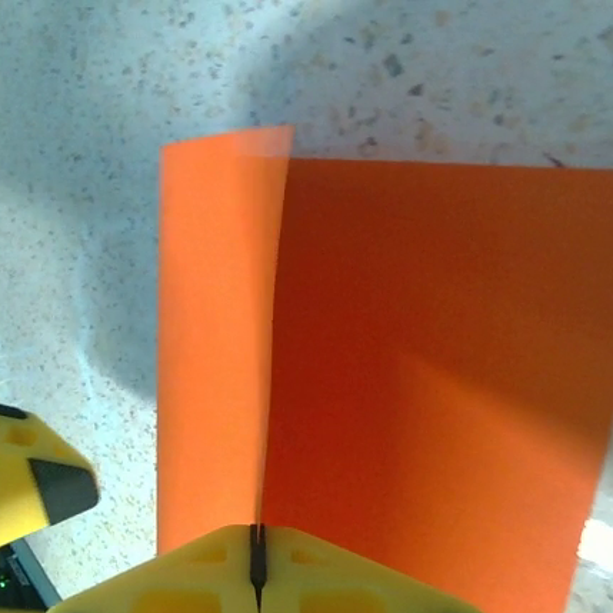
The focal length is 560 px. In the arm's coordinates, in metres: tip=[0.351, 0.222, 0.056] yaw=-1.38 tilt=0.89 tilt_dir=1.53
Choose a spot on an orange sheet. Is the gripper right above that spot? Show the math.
Orange sheet: pixel (452, 335)
Spot straight below the gripper: (417, 471)
Gap right in the picture ≈ 0.005 m
Gap up in the picture ≈ 0.031 m
Picture right, in the arm's axes = (cos(yaw), sin(yaw)) = (cos(-1.38), sin(-1.38)) = (0.190, -0.982)
Picture up, in the arm's axes = (-sin(yaw), cos(yaw)) = (0.982, 0.190)
Move = gap right × picture right + gap up × picture up = 0.005 × (0.190, -0.982) + 0.031 × (0.982, 0.190) = (0.031, 0.001) m
New position = tip + move = (0.351, 0.222) + (0.031, 0.001) = (0.382, 0.223) m
Distance to move = √(0.031² + 0.001²) = 0.031 m
Lined up (within 0.02 m)? 0.031 ≥ 0.02, so no
